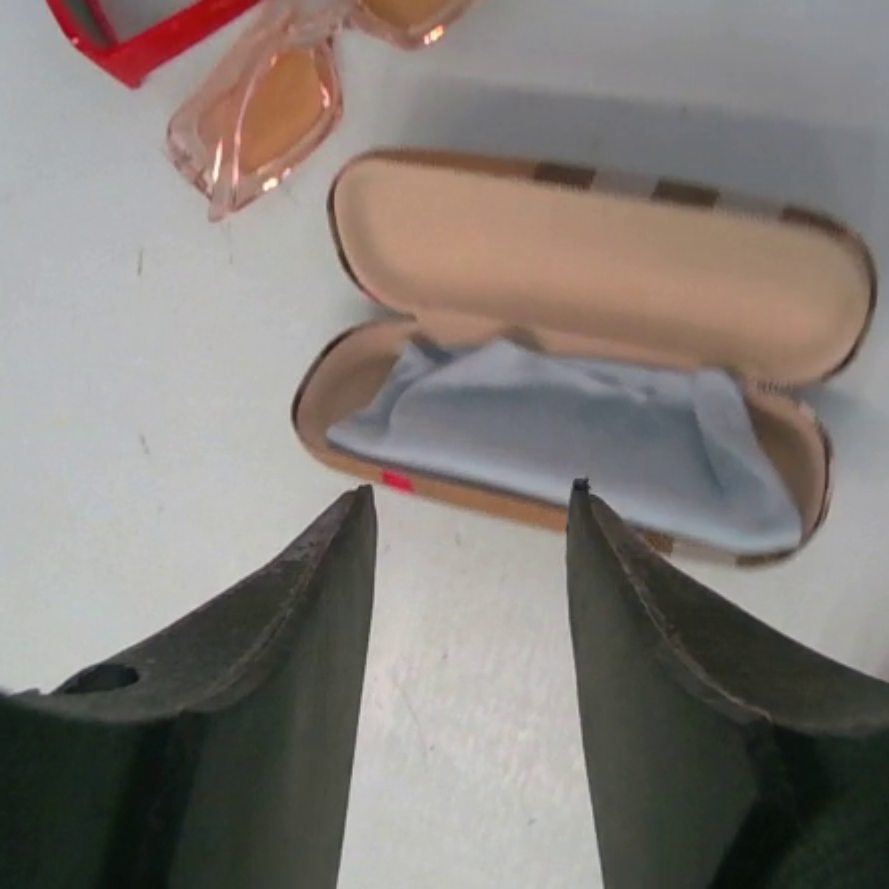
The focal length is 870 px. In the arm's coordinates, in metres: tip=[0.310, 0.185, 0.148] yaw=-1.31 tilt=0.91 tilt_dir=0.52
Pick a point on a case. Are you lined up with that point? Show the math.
Case: at (591, 263)
Spot straight below the gripper: (585, 459)
Error right in the picture ≈ 0.002 m
Error up in the picture ≈ 0.056 m
Picture right, in the arm's axes = (cos(yaw), sin(yaw)) = (cos(-1.31), sin(-1.31)) = (0.258, -0.966)
Picture up, in the arm's axes = (-sin(yaw), cos(yaw)) = (0.966, 0.258)
Move = error right × picture right + error up × picture up = 0.002 × (0.258, -0.966) + 0.056 × (0.966, 0.258) = (0.055, 0.013) m
New position = tip + move = (0.310, 0.185) + (0.055, 0.013) = (0.365, 0.198) m
Distance to move = √(0.055² + 0.013²) = 0.057 m
Lined up (within 0.02 m)? 0.057 ≥ 0.02, so no
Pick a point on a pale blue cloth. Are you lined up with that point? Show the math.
Pale blue cloth: at (503, 417)
Spot straight below the gripper: (585, 459)
Error right in the picture ≈ -0.026 m
Error up in the picture ≈ 0.012 m
Picture right, in the arm's axes = (cos(yaw), sin(yaw)) = (cos(-1.31), sin(-1.31)) = (0.258, -0.966)
Picture up, in the arm's axes = (-sin(yaw), cos(yaw)) = (0.966, 0.258)
Move = error right × picture right + error up × picture up = -0.026 × (0.258, -0.966) + 0.012 × (0.966, 0.258) = (0.005, 0.028) m
New position = tip + move = (0.310, 0.185) + (0.005, 0.028) = (0.315, 0.213) m
Distance to move = √(0.005² + 0.028²) = 0.028 m
Lined up (within 0.02 m)? 0.028 ≥ 0.02, so no
